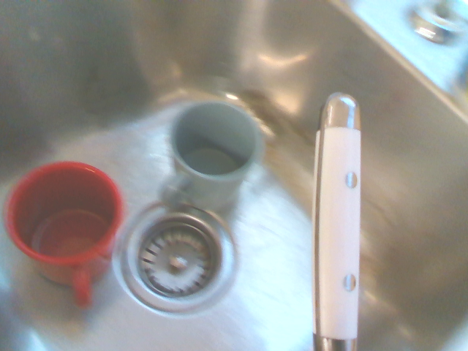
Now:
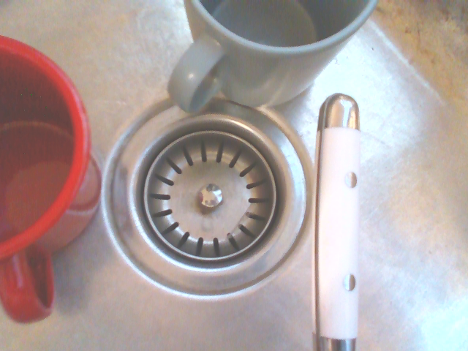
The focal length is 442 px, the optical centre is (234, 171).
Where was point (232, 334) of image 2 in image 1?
[185, 338]
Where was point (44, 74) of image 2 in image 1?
[102, 184]
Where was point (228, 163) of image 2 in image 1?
[188, 242]
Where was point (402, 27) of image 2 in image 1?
[286, 172]
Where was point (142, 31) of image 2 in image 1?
[145, 167]
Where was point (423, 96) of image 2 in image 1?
[297, 209]
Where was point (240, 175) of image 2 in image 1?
[195, 249]
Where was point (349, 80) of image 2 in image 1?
[258, 198]
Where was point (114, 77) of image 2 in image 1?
[127, 190]
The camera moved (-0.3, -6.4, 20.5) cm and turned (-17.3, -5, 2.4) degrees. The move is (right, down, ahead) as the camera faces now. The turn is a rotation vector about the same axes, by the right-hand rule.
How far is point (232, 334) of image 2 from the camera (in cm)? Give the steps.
In image 1: (185, 338)
Lens distortion: small
With the camera's turn undone = (185, 338) rotated by (17.3, 5, -2.4) degrees = (230, 198)
Shift in y = 198 - 334 = -136 px
Pixels from centre = 198 - 171 = 27 px
Depth = (focal length × move down - pixels from centre × move ahead) / shift = (442 × (-6.4) - 27 × 20.5) / (-136) = (-2828.8 - 553.5) / (-136) = -3382.3 / (-136) = 24.9 cm
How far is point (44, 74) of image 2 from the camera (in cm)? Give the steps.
In image 1: (102, 184)
Lens distortion: small
With the camera's turn undone = (102, 184) rotated by (17.3, 5, -2.4) degrees = (137, 54)
Shift in x = 137 - 44 = 93 px
Pixels from centre = 137 - 234 = -97 px
Depth = (focal length × move right - pixels from centre × move ahead) / shift = (442 × (-0.3) - (-97) × 20.5) / 93 = (-132.6 - (-1988.5)) / 93 = 1855.9 / 93 = 20.0 cm
